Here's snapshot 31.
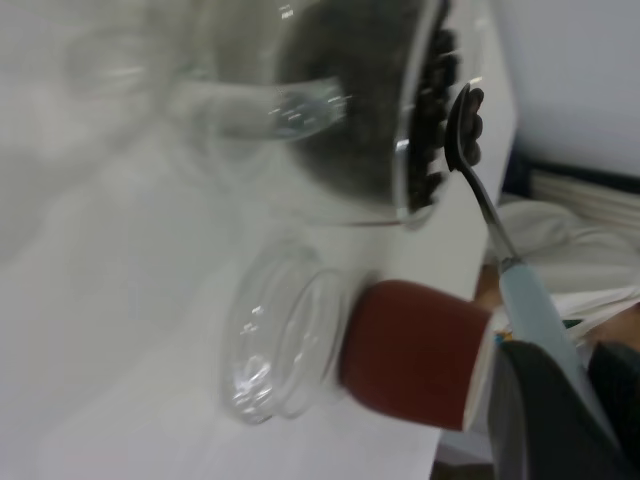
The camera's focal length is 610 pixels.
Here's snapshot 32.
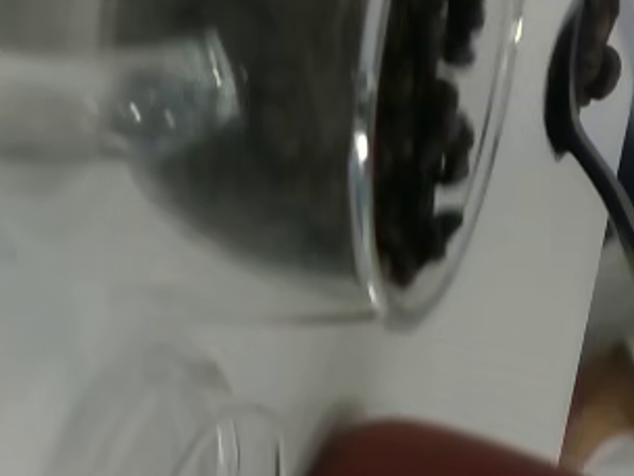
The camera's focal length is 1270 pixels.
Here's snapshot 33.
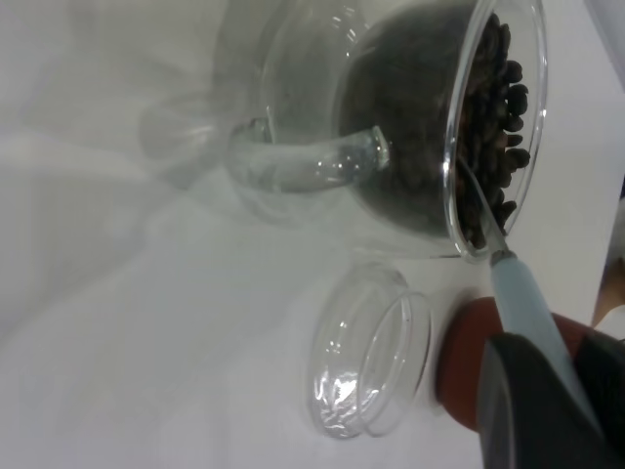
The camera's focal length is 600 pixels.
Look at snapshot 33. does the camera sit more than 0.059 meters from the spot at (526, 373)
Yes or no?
yes
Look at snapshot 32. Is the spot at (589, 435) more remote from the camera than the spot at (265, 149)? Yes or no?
yes
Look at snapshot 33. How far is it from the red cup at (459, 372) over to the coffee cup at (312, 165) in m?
0.271
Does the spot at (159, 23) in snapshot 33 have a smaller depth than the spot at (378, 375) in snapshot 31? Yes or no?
yes
